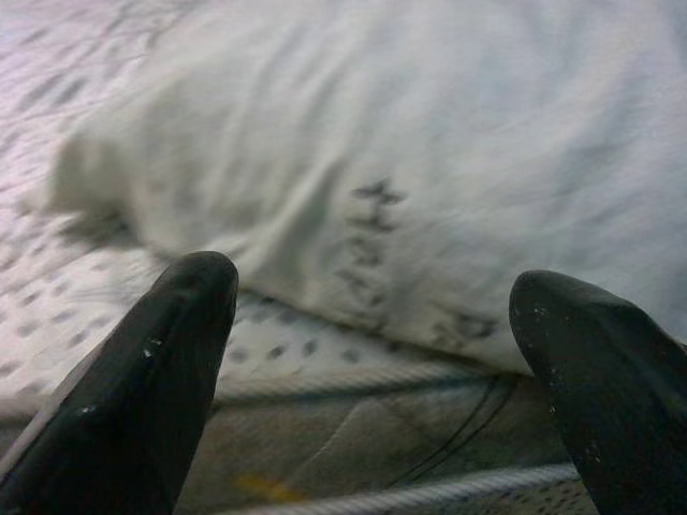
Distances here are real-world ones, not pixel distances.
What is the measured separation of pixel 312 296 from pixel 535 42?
5.16 inches

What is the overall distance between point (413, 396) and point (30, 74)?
51.1 cm

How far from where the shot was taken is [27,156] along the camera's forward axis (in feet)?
1.093

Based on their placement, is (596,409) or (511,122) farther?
(511,122)

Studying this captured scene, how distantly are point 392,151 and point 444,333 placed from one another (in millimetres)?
74

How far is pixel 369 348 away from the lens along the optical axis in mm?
218

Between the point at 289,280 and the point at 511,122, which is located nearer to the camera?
the point at 511,122

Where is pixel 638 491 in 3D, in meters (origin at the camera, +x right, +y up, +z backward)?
(0.042, -0.034, -0.063)

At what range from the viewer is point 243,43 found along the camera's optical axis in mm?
181

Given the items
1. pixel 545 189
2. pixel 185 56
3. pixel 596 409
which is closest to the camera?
pixel 596 409

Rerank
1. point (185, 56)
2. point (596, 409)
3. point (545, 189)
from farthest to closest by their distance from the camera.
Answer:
point (185, 56), point (545, 189), point (596, 409)

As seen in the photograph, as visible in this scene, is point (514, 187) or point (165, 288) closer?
point (165, 288)

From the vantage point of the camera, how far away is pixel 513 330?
106 mm

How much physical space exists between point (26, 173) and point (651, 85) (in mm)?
370

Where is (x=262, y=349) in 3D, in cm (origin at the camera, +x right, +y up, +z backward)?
(-4.1, -4.4, -21.2)

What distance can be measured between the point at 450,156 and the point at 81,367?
11.8cm

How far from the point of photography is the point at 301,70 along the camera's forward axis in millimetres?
167

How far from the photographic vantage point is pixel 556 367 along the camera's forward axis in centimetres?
8.5

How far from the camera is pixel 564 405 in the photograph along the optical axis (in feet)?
0.268

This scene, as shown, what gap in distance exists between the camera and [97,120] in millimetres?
205

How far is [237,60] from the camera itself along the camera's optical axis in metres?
0.179

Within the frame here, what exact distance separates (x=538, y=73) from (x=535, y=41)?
13mm

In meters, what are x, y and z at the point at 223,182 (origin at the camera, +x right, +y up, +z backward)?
(-0.053, 0.032, -0.188)
